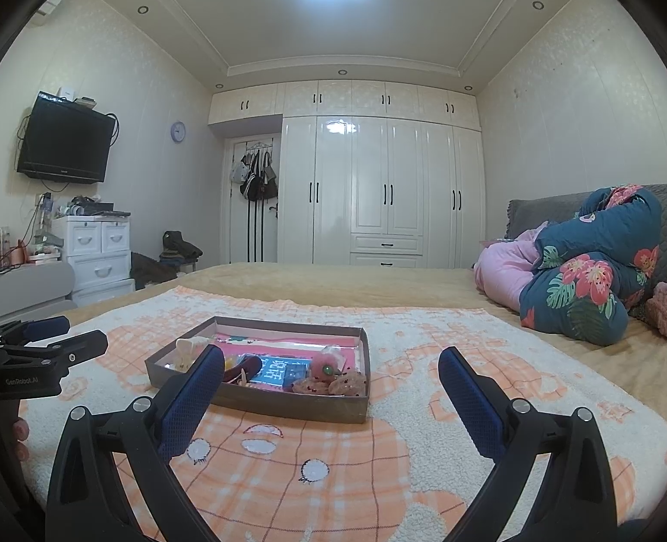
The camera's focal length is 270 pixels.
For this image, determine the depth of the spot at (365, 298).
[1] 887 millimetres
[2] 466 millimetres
[1]
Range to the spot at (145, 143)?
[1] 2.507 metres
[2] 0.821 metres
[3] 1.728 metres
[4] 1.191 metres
[3]
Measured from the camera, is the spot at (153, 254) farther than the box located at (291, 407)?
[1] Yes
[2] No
[1]
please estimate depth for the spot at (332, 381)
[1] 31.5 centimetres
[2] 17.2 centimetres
[1]
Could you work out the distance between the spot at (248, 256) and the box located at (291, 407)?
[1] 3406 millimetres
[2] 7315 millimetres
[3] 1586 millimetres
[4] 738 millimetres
[1]
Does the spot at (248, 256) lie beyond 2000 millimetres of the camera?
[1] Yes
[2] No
[1]
